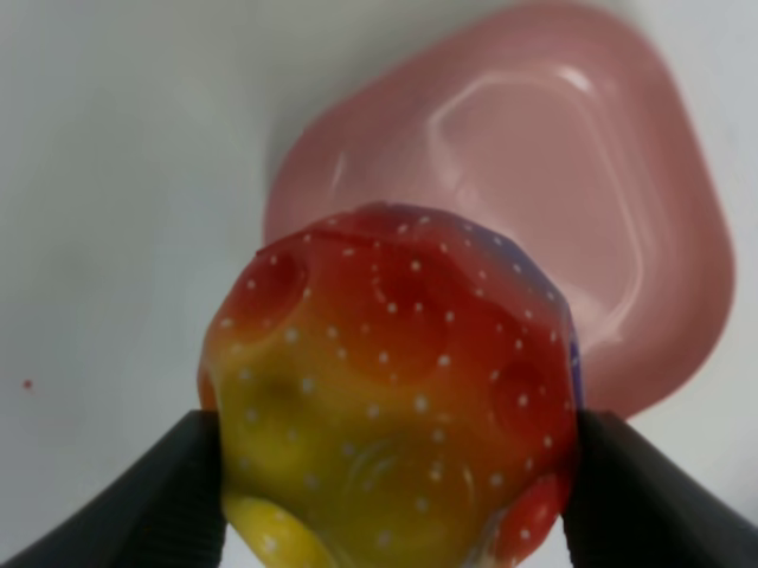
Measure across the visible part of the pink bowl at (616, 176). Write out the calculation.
Real span ≈ 13.6 cm
Edges: (362, 89), (733, 277)
Apparent span = sqrt((733 - 362)^2 + (277 - 89)^2) = 416 px
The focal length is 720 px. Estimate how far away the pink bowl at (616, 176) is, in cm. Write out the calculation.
Distance from the camera = focal length * real span / apparent span = 720 * 13.6 / 416 = 23.5 cm
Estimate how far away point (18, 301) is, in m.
0.232
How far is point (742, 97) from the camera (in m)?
0.232
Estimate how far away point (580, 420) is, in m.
0.113
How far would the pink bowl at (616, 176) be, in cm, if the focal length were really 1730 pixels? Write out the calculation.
Distance from the camera = focal length * real span / apparent span = 1730 * 13.6 / 416 = 56.6 cm
